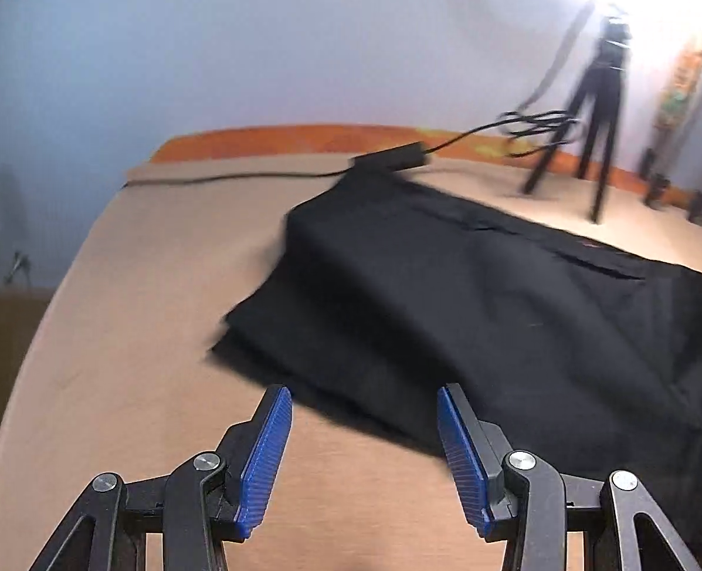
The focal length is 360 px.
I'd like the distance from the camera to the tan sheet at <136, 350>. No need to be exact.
18 centimetres
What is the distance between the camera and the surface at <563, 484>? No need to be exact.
6 centimetres
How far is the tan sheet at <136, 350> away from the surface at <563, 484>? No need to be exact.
21 centimetres
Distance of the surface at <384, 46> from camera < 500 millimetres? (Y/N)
Y
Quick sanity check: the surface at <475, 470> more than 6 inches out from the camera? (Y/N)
N
